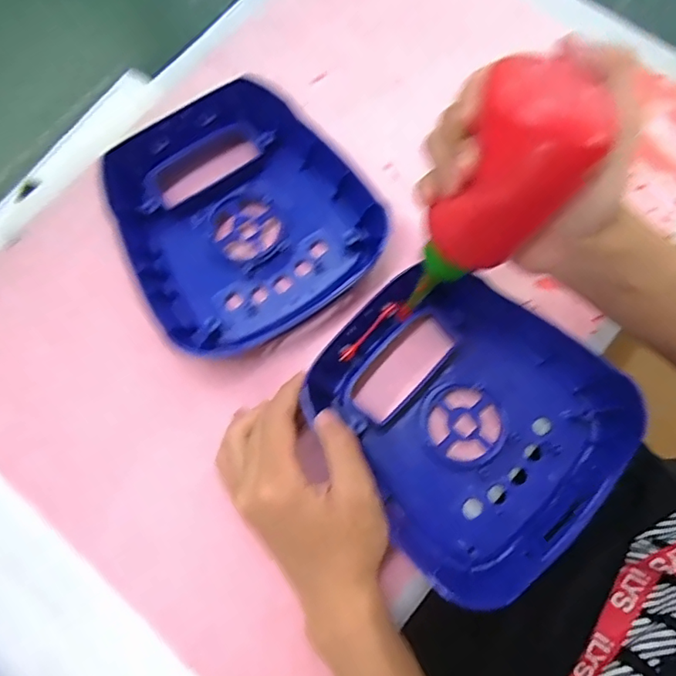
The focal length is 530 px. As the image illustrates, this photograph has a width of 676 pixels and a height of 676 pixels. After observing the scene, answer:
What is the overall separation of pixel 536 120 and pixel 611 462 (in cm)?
21.0

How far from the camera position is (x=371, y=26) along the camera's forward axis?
43.2cm

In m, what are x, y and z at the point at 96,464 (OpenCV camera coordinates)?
(-0.163, 0.086, 0.356)

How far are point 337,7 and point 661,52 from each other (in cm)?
26.2

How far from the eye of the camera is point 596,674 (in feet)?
1.23

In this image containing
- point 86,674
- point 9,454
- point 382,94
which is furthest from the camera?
point 382,94

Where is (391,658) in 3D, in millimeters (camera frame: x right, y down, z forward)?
(29, 170, 279)

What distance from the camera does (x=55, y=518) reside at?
1.109 ft

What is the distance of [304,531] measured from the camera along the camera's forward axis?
0.899 feet

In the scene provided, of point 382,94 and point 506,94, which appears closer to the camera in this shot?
point 506,94

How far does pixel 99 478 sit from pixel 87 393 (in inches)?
2.48

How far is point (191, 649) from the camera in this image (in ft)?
1.05

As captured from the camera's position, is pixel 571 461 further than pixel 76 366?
No

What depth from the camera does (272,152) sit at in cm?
39.0

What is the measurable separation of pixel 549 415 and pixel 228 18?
408mm

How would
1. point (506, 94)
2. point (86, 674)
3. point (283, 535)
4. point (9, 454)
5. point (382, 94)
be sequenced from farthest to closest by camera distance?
1. point (382, 94)
2. point (9, 454)
3. point (86, 674)
4. point (283, 535)
5. point (506, 94)

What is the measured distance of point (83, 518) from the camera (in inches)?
13.29

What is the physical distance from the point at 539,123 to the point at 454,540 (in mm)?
240

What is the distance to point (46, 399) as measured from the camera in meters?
0.37

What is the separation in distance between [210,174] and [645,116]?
1.090 feet

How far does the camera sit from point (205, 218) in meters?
0.38

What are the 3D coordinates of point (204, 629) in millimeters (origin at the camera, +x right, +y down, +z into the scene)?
(-83, 180, 325)

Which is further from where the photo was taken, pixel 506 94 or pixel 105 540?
pixel 105 540
